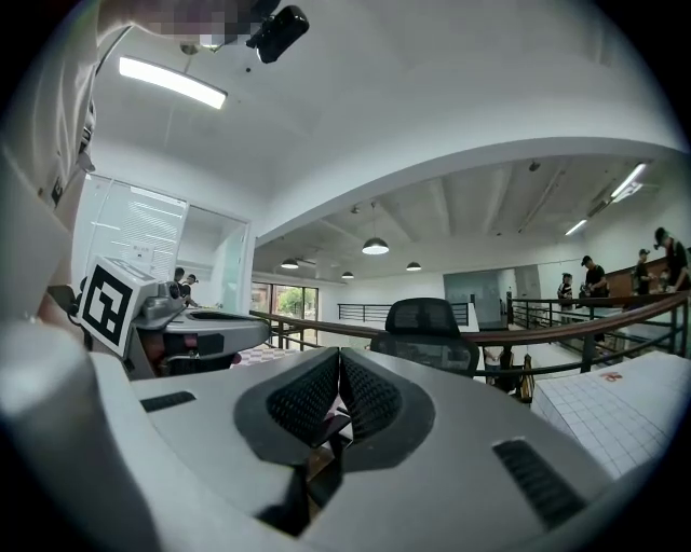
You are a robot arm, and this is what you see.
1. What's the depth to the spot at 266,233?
about 7.5 feet
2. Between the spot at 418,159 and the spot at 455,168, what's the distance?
about 1.0 feet
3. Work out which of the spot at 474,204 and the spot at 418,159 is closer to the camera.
the spot at 418,159
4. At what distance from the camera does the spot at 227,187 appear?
about 6.7 feet
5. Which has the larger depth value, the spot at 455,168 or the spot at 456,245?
the spot at 456,245
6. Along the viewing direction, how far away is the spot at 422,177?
about 3.7 feet
